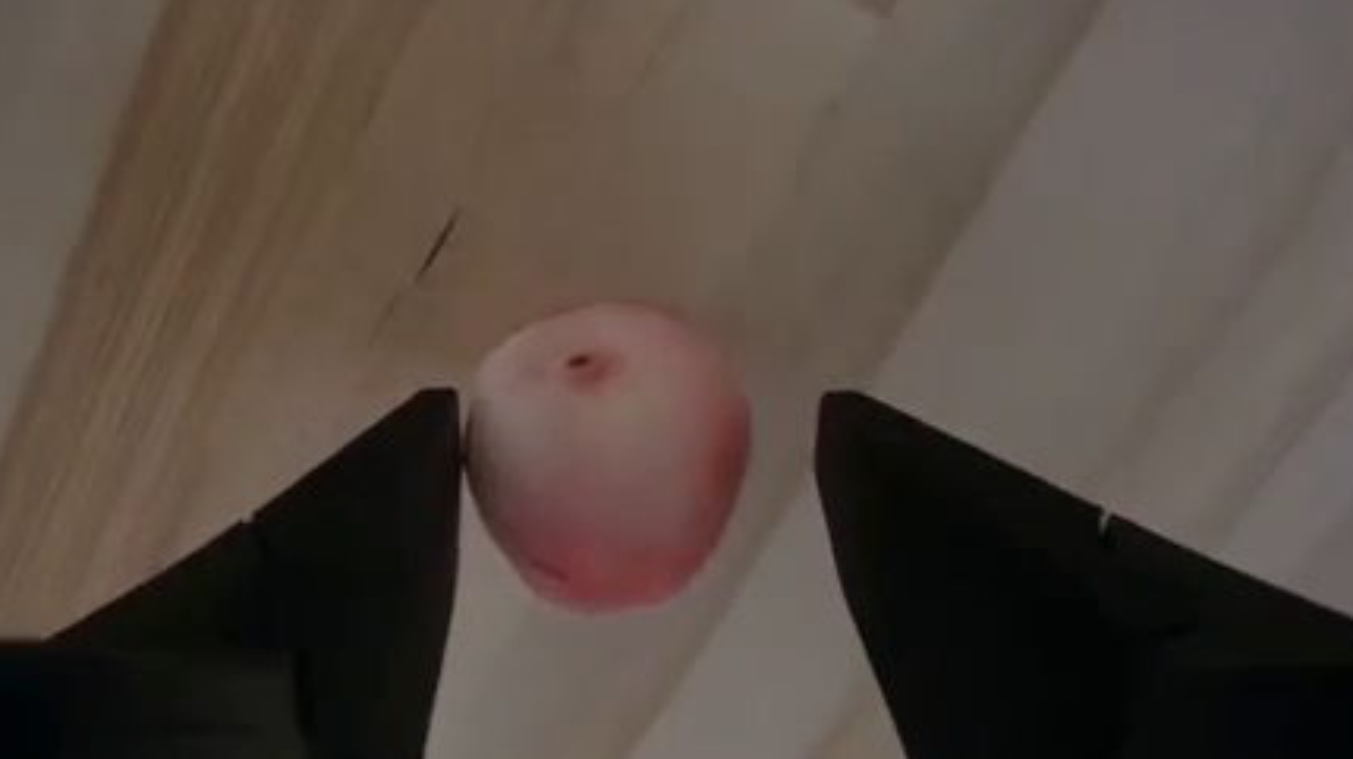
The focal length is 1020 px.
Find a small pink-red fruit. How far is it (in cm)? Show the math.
Location: (611, 401)
Opposite edges: (598, 609), (616, 307)
Apparent size = sqrt((616 - 598)^2 + (609 - 307)^2) = 303 px
True size: about 2.9 cm
Depth = focal length * true size / apparent size = 1020 * 2.9 / 303 = 9.8 cm
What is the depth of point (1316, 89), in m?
0.116
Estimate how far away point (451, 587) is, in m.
0.099
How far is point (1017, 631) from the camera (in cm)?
7.0
